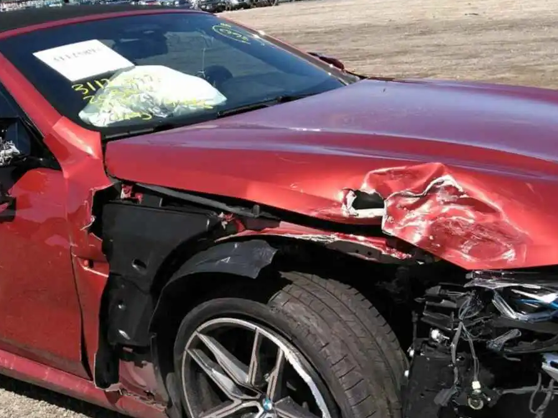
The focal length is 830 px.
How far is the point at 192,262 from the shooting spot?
8.68 ft

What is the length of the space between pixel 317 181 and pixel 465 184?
1.38ft

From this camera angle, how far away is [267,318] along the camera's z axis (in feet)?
8.25

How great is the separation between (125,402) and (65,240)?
64 centimetres

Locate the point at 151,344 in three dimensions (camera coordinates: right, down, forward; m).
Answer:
(-0.44, 0.47, 2.83)

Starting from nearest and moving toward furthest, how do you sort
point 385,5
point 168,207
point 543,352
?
1. point 543,352
2. point 168,207
3. point 385,5

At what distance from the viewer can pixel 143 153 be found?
2834 mm

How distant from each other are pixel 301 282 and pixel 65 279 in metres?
0.93

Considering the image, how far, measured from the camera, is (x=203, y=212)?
263 cm

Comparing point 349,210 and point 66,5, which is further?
point 66,5

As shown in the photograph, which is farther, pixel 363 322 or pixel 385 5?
pixel 385 5

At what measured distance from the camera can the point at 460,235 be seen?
2.29 meters

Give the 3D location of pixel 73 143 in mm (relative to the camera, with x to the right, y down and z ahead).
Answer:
(-732, -233, 2959)

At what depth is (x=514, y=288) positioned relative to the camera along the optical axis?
222 cm

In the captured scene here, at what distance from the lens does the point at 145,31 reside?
150 inches

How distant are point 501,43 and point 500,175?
16.9m

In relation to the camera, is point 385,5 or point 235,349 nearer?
point 235,349

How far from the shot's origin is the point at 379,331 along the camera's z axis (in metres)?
2.44

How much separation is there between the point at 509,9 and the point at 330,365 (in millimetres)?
30145

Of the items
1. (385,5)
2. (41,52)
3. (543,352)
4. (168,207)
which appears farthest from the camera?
(385,5)

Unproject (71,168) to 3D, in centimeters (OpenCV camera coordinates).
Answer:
(-73, -14, 292)

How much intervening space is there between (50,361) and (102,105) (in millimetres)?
1003

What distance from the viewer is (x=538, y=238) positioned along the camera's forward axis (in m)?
2.25
